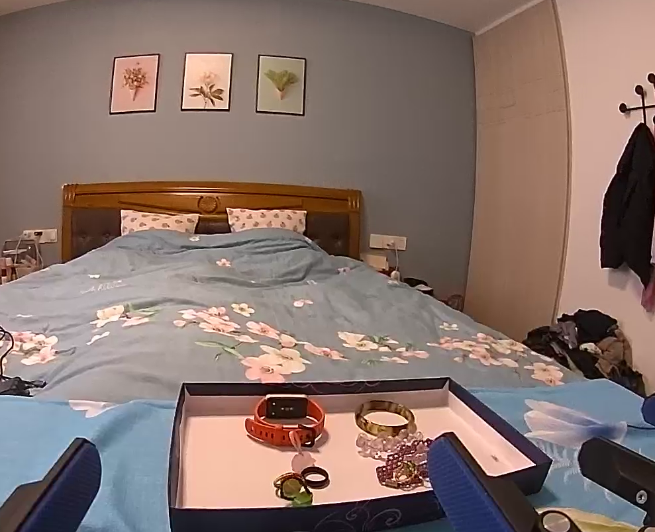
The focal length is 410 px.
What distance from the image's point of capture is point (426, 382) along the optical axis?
0.437 metres

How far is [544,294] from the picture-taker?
6.682 feet

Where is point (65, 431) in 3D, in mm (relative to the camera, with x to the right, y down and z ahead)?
(-229, 141, 283)

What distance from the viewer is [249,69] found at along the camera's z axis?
2.281 metres

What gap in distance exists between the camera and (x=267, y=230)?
2.121 m

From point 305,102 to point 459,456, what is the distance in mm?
2535

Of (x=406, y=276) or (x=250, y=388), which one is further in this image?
(x=406, y=276)

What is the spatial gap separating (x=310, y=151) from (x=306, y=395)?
220.3 centimetres

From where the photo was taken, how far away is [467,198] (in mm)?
2729

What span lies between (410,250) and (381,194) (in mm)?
417

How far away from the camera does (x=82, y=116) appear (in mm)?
2065

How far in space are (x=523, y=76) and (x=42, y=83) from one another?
2.984 metres

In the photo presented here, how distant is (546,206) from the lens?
6.691 ft

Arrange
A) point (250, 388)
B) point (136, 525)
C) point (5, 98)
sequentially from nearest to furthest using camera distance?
point (136, 525) < point (250, 388) < point (5, 98)

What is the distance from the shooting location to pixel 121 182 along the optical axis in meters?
2.145

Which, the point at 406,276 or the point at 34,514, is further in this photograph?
the point at 406,276

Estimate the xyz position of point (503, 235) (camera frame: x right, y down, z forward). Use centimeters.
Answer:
(111.3, -21.7, 241.7)

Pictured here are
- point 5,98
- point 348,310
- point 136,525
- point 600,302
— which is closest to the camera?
point 136,525

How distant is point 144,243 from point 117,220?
1.204 feet

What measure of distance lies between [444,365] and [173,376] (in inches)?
21.49

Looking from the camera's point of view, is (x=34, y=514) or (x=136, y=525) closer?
(x=34, y=514)

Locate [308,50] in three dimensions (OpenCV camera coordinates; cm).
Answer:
(-6.9, -138.3, 235.3)

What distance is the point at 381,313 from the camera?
124.3 centimetres
